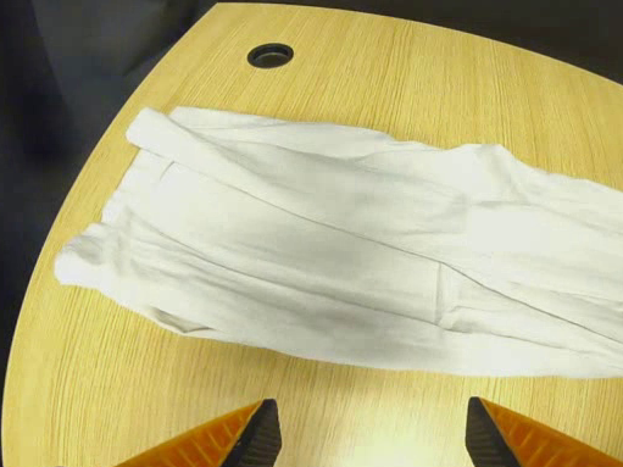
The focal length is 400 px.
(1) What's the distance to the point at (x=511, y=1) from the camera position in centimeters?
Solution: 37cm
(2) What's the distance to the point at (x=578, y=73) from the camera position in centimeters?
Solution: 45cm
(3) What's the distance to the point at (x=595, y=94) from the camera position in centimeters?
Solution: 43cm
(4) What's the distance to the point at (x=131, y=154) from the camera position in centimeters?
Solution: 36cm
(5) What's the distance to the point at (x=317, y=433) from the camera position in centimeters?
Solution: 25cm
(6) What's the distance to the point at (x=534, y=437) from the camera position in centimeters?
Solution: 10cm
